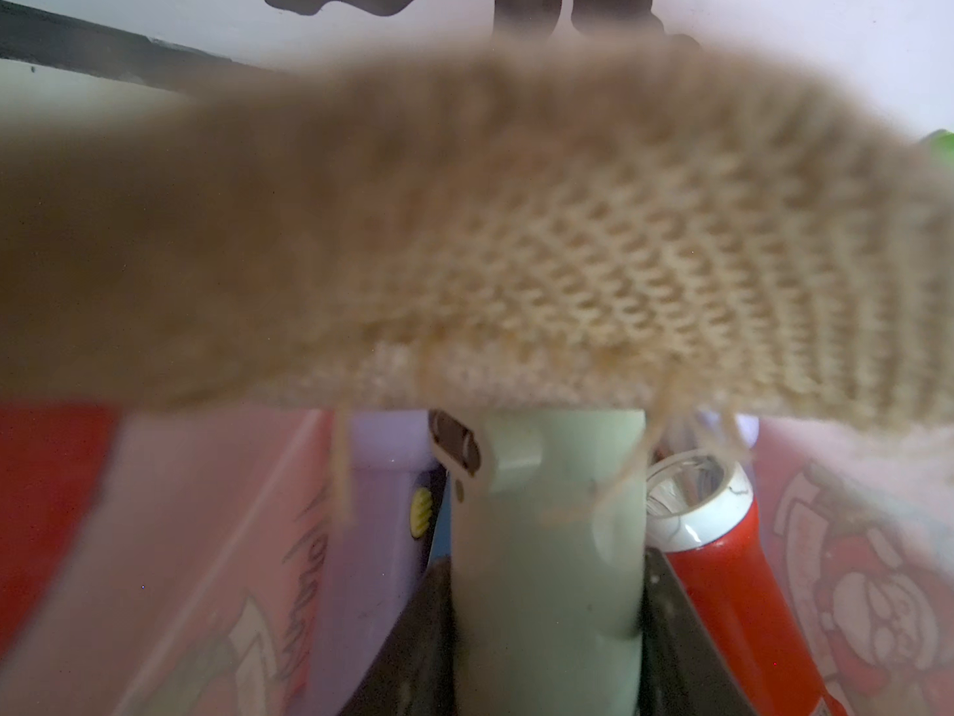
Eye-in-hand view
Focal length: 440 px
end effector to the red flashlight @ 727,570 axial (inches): 1.8
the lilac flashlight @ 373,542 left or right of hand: left
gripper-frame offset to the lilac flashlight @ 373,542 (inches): left: 2.3, then down: 1.8, then forward: 1.8
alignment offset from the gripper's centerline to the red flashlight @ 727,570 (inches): right: 2.8, then down: 2.3
